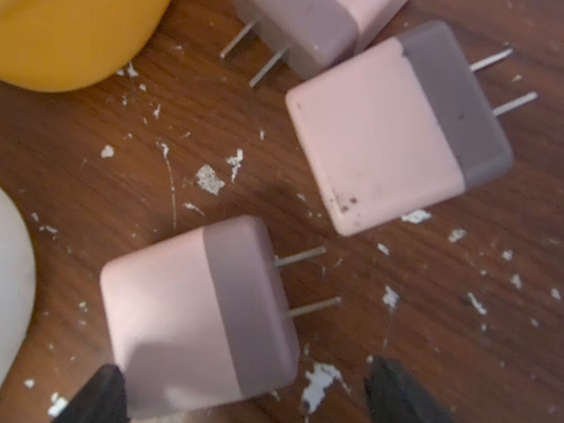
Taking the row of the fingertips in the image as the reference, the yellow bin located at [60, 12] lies above it.
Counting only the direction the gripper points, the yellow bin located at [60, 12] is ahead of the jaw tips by 0.042 meters.
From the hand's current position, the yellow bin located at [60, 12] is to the left.
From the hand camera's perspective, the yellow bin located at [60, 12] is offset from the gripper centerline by 0.077 meters up.
